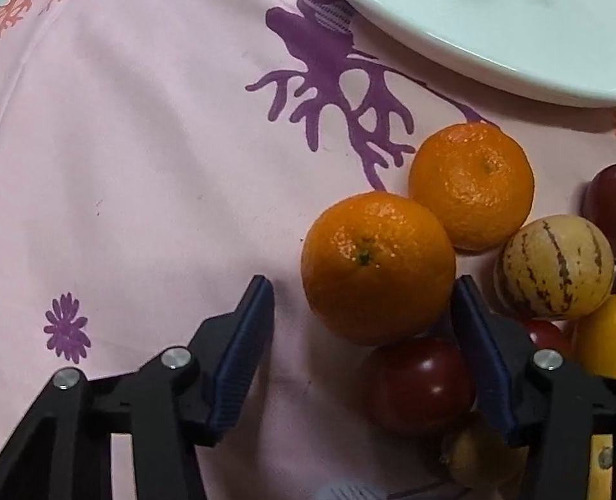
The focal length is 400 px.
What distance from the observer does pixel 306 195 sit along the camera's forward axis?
148 millimetres

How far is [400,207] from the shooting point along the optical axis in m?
0.107

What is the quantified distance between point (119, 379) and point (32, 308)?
0.275 ft

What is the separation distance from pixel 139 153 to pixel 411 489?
0.539 ft

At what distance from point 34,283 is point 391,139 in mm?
164

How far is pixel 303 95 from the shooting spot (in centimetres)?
16.2

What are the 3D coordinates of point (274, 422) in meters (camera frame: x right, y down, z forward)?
(-0.012, 0.056, 0.120)

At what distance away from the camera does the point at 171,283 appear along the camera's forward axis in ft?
0.449

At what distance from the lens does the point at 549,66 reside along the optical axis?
0.528ft

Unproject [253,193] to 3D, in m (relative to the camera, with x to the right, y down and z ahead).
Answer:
(-0.021, -0.021, 0.148)

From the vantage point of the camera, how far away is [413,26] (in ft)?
0.428

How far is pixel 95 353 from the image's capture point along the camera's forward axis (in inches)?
5.04

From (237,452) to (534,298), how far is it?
0.344 feet

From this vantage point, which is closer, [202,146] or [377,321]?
[377,321]

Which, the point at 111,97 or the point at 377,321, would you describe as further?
the point at 111,97

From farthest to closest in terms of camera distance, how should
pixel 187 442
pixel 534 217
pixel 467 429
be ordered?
pixel 534 217 > pixel 467 429 > pixel 187 442

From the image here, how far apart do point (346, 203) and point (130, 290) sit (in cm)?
8.6

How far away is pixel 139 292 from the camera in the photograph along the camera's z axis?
13.6 centimetres

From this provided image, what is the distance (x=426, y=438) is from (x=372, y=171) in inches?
3.98

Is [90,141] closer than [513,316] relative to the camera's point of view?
No

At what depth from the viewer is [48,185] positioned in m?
0.151

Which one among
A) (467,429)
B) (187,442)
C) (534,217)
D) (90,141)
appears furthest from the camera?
(90,141)

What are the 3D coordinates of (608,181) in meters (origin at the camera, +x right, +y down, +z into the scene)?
(0.113, -0.021, 0.116)
